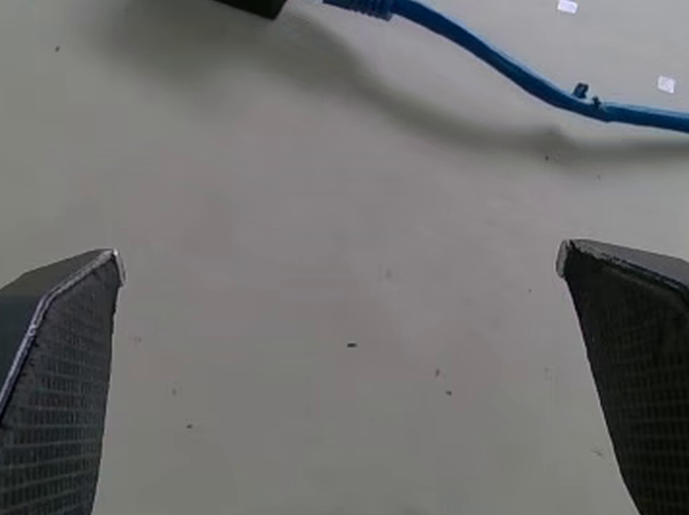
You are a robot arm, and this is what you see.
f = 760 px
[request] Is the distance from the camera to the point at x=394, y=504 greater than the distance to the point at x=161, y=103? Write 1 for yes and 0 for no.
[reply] 0
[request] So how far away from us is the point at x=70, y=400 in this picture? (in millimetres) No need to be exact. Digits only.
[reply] 78
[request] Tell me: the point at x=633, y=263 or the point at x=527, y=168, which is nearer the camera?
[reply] point at x=633, y=263
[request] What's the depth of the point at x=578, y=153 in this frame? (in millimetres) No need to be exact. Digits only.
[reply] 205
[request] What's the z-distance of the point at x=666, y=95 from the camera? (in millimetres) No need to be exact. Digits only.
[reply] 216
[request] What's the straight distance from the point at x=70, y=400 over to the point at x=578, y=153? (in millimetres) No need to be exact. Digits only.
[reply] 161
